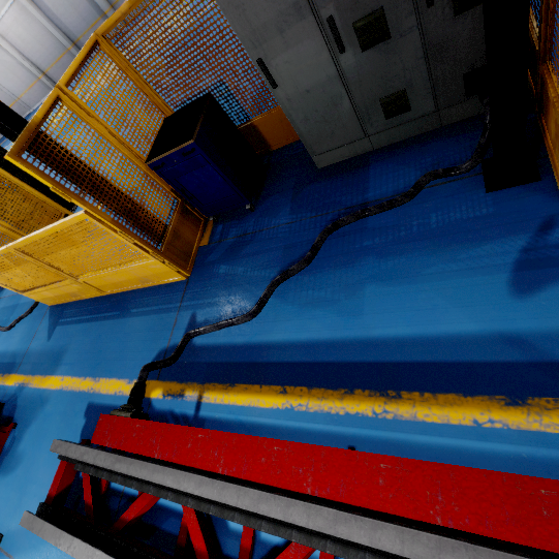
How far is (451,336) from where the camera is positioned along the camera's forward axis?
95.9 inches

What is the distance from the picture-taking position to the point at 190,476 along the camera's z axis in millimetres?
2589

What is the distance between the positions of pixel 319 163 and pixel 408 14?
1670 mm

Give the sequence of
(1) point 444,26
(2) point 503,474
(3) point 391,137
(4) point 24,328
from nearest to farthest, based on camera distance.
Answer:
1. (2) point 503,474
2. (1) point 444,26
3. (3) point 391,137
4. (4) point 24,328

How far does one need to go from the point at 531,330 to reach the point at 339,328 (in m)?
1.37

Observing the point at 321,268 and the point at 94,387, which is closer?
the point at 321,268

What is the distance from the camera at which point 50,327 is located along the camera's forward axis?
6138 mm

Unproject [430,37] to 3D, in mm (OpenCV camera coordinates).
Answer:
(1224, -1961, 2730)

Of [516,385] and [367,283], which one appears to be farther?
[367,283]

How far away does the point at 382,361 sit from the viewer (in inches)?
103

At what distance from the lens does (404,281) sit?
283 cm

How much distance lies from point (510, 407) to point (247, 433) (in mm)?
2033

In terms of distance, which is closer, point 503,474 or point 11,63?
point 503,474

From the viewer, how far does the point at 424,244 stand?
2902mm

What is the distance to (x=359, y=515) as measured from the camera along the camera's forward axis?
1.89 m

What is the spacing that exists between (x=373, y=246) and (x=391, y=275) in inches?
15.0

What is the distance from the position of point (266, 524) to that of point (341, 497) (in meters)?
0.77

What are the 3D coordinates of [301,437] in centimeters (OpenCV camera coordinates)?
(18, 129, 266)

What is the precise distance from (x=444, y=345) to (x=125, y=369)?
12.5ft

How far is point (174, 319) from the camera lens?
4268 millimetres

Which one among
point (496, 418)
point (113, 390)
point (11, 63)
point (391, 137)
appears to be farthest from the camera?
point (11, 63)

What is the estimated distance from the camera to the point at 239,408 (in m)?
3.11

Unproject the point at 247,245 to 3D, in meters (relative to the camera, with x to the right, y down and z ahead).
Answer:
(-0.41, -0.43, 4.19)
